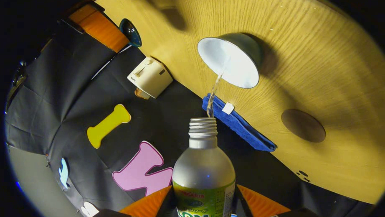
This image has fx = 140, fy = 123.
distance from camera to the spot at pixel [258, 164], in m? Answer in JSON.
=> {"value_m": 0.448}
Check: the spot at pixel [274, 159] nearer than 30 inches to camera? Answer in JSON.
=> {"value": true}
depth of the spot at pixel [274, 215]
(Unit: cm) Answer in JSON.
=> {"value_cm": 5.0}
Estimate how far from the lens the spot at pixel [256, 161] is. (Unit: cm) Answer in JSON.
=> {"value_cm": 45.6}
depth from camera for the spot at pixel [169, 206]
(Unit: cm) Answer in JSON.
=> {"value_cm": 8.9}
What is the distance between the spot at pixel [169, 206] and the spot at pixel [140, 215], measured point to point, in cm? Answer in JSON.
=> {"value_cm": 3.5}
